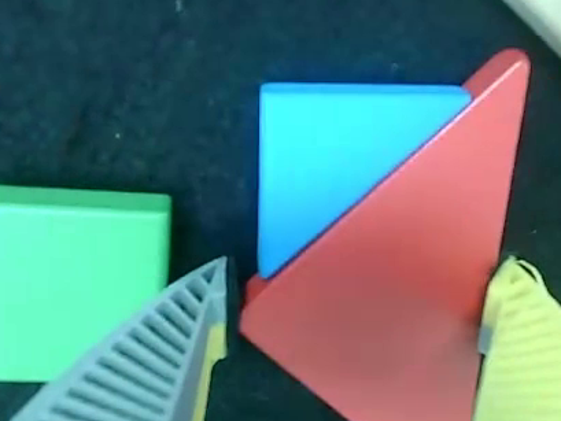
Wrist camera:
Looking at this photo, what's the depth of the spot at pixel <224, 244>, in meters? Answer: 0.11 meters from the camera.
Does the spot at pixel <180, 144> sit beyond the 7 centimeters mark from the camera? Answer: Yes
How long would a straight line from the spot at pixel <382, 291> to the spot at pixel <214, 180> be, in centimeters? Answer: approx 4 centimeters
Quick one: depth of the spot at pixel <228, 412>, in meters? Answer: The spot at pixel <228, 412> sits about 0.13 meters away.
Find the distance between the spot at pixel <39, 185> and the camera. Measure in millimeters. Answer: The spot at pixel <39, 185> sits about 109 millimeters away.
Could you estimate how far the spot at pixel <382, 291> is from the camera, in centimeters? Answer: 11 centimeters or so.
